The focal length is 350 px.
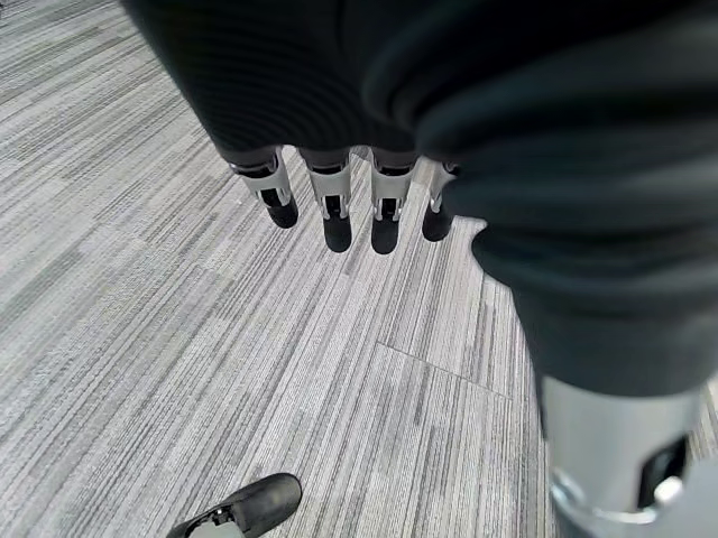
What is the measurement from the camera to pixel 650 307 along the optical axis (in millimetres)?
60

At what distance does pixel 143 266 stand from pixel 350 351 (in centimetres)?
38.6

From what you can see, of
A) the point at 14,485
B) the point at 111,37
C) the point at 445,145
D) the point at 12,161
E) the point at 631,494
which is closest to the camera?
the point at 445,145

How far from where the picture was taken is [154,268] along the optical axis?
60.3 cm

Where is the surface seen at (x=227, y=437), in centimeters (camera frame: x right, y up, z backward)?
(-20.5, -22.0, -51.9)

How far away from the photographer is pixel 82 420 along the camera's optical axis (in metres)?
0.47

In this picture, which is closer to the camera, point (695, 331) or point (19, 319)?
point (695, 331)

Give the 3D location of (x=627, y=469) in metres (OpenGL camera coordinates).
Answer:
(0.063, -0.043, -0.084)

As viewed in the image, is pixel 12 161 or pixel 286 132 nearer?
pixel 286 132

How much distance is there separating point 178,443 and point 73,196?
1.548 ft

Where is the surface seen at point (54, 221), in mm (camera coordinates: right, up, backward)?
(-522, 114, -586)

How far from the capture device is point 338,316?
2.194ft

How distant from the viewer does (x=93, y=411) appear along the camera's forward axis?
0.48 m

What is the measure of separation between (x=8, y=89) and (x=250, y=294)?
0.65 metres

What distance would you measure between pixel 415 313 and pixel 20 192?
2.414 ft

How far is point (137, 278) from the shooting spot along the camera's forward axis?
0.59 m

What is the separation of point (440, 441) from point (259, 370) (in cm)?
33.4

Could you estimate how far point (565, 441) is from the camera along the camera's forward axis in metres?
0.09

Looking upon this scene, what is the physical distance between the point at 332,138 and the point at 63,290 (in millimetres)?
659

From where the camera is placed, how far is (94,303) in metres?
0.55

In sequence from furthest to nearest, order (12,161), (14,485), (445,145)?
1. (12,161)
2. (14,485)
3. (445,145)

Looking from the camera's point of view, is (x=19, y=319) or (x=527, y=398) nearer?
(x=19, y=319)

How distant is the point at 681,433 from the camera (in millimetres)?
77
